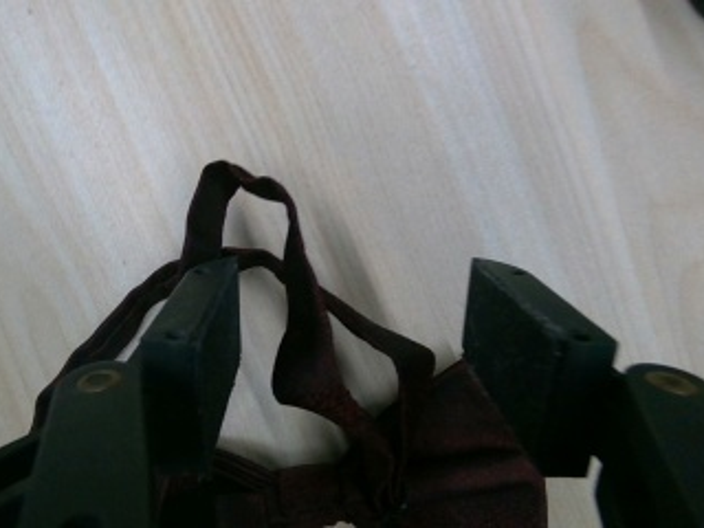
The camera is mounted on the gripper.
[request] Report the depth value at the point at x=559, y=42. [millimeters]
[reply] The camera is 145 mm from the point at x=559, y=42.
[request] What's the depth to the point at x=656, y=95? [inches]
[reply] Looks like 5.9 in.
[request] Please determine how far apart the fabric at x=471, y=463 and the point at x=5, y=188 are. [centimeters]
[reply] Estimated: 14.6 cm.
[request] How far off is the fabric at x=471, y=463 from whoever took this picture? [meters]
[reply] Roughly 0.121 m from the viewpoint.
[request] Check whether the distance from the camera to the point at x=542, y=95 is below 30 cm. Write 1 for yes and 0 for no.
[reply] 1
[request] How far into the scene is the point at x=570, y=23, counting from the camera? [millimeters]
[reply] Around 145 mm.
